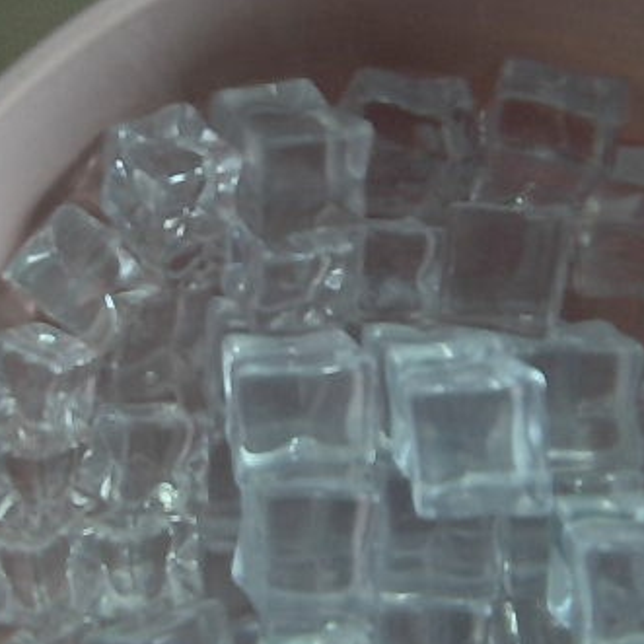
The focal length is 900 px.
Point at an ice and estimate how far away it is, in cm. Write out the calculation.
Position in the image: (506, 253)
Endpoints: (499, 327), (511, 207)
Apparent size = √((511 - 499)² + (327 - 207)²) = 121 px
Real size ≈ 2.2 cm
Distance from the camera = focal length · real size / apparent size = 900 · 2.2 / 121 = 16.4 cm
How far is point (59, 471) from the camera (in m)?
0.170
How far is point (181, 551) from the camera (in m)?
0.168
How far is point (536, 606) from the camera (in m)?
0.163
